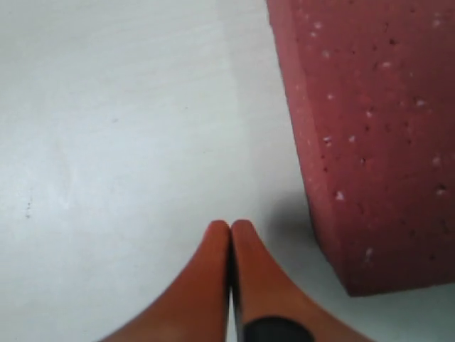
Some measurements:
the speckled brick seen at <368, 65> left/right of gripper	right
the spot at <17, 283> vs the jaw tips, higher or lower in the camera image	lower
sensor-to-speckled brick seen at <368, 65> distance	102 mm
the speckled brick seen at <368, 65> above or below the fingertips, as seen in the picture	above
